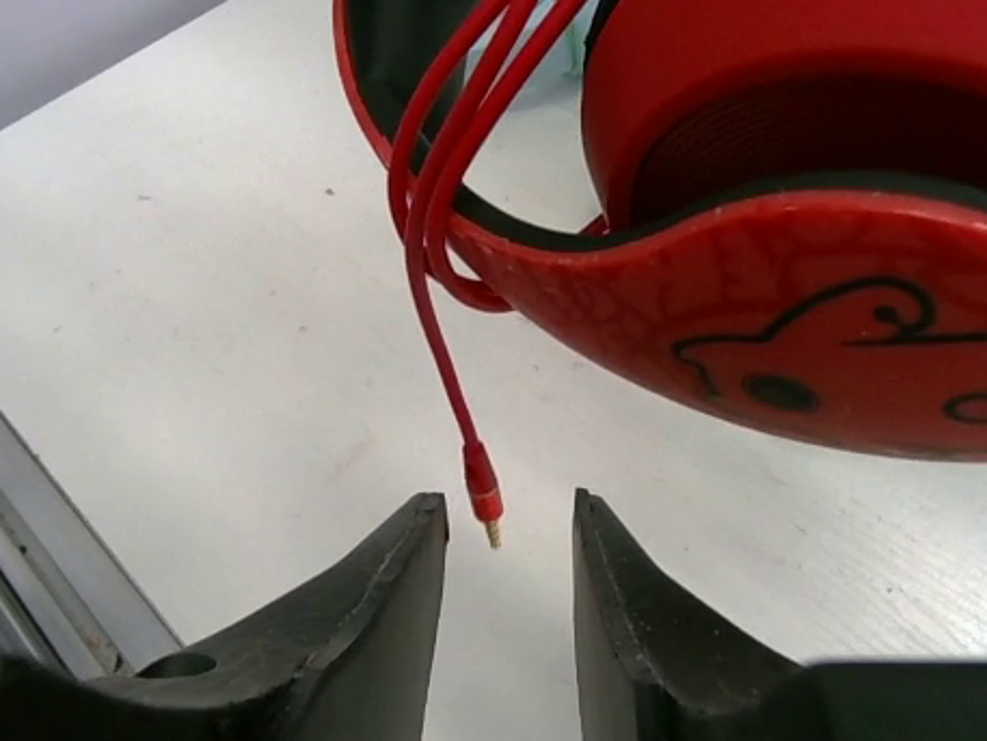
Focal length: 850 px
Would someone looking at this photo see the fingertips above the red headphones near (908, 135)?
No.
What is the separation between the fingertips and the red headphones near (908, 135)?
~9.0cm.
